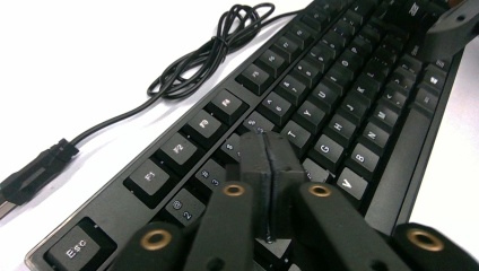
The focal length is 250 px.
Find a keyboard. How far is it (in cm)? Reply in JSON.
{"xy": [334, 87], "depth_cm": 15.9}
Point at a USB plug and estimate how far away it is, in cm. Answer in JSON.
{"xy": [27, 181], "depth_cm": 11.5}
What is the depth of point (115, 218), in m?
0.104
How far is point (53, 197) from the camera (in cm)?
12.2
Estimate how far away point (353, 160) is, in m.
0.134
